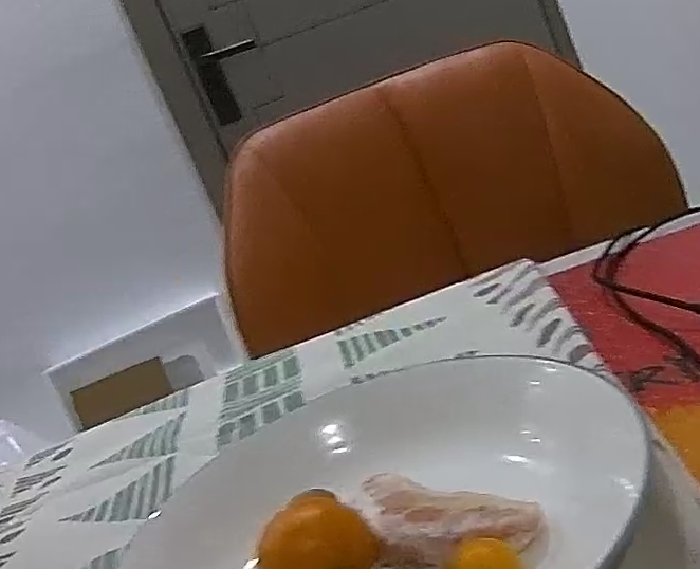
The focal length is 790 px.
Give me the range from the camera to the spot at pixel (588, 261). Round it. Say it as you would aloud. fifty-four centimetres
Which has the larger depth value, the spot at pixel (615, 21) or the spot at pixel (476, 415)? the spot at pixel (615, 21)
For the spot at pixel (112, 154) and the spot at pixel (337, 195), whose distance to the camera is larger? the spot at pixel (112, 154)
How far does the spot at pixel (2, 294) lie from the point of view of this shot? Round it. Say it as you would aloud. one hundred seventy-eight centimetres
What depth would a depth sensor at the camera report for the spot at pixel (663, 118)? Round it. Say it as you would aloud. one hundred forty-one centimetres
